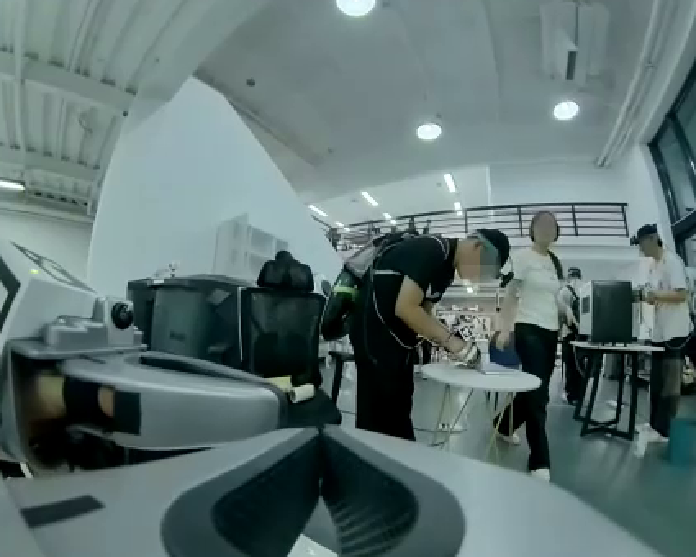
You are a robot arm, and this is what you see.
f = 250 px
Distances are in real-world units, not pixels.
Query: What's the length of the vector from the point at x=313, y=174 to the point at x=364, y=159?
Result: 165 centimeters
Query: Locate a small round table with one point.
Result: x=477, y=377
